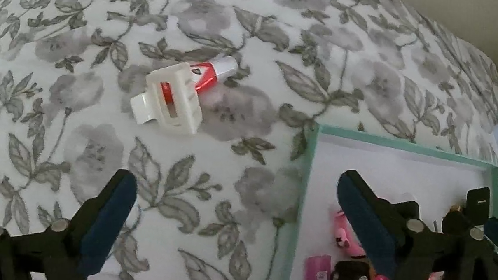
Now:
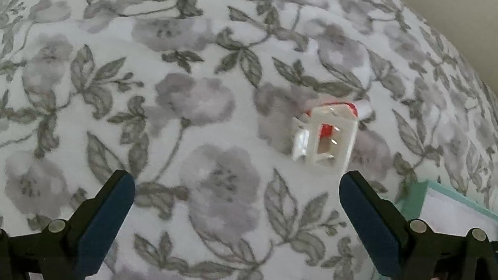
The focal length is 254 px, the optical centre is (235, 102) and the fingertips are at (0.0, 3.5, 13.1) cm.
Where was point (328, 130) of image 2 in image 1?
[167, 89]
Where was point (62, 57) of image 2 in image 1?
out of view
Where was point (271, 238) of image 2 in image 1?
[138, 203]
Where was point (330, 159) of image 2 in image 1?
[180, 118]
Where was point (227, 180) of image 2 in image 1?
[97, 152]
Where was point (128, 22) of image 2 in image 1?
[32, 45]
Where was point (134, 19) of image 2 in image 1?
[35, 42]
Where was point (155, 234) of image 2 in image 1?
[50, 205]
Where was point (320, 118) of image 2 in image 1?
[152, 78]
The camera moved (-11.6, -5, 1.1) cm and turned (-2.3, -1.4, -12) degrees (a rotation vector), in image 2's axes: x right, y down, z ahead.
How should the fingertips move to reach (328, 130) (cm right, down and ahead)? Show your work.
Match in image 1: (167, 89)
Lens distortion: small
Without the rotation = (167, 89) rotated by (2.3, 1.4, 12) degrees = (179, 66)
Parallax in x = 179 − 328 = -149 px
Pixels from centre = 179 − 235 = -56 px
Depth = (focal length × move right − pixels from centre × move ahead) ÷ parallax = (254 × (-11.6) − (-56) × 1.1) ÷ (-149) = (-2946.4 − (-61.6)) ÷ (-149) = -2884.8 ÷ (-149) = 19.4 cm
Right of the camera ≈ 7.5 cm
Down from the camera ≈ 2.3 cm
Offset = (right, down, depth) − fingertips = (7.5, 2.3, 19.4) − (0.0, 3.5, 13.1) = (7.5, -1.2, 6.3) cm
Between the fingers? no
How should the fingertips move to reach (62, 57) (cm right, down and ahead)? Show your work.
Match in image 1: out of view, so can't triangulate
Estimated depth ≈ 20.3 cm
Right of the camera ≈ -16.8 cm
Down from the camera ≈ -4.3 cm
Offset = (right, down, depth) − fingertips = (-16.8, -4.3, 20.3) − (0.0, 3.5, 13.1) = (-16.8, -7.8, 7.2) cm
Between the fingers? no
